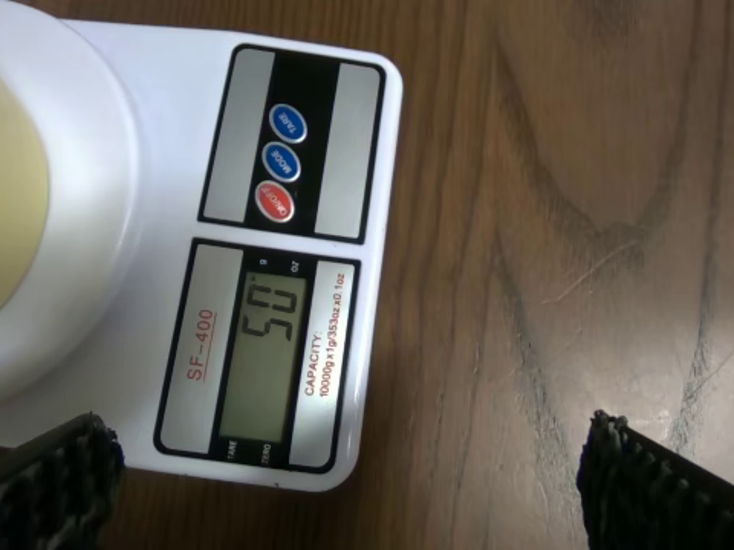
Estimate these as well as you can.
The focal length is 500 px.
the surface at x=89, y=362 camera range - 15 centimetres.
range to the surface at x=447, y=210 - 18 centimetres.
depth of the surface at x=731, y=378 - 17 centimetres.
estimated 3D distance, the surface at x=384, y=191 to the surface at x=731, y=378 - 13 centimetres.
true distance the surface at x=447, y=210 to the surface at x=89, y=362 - 13 centimetres.
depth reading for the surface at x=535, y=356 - 17 centimetres.
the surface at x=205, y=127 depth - 17 centimetres.
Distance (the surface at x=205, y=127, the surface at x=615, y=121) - 15 centimetres.
